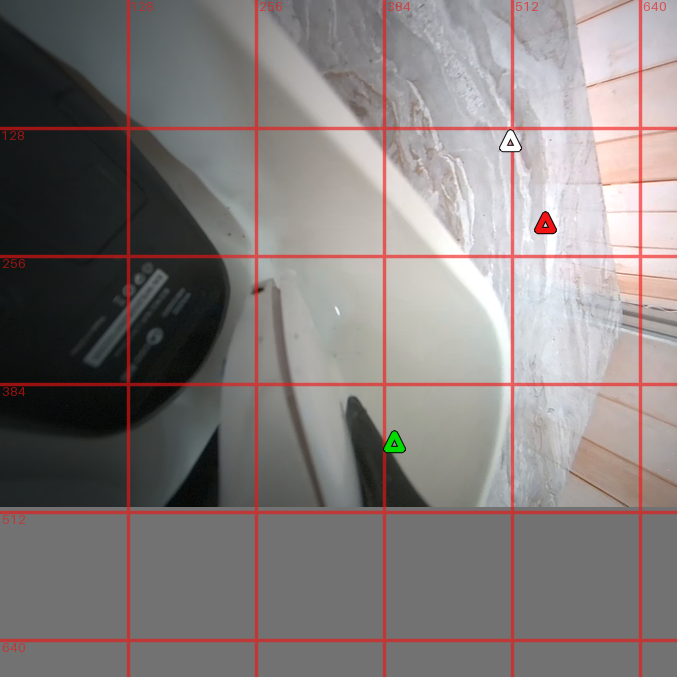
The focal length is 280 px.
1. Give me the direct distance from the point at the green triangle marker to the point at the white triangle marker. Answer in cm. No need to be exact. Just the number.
20
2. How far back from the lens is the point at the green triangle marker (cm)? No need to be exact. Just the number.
17
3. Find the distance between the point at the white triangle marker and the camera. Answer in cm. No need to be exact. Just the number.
22
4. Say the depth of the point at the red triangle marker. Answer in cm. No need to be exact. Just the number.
28
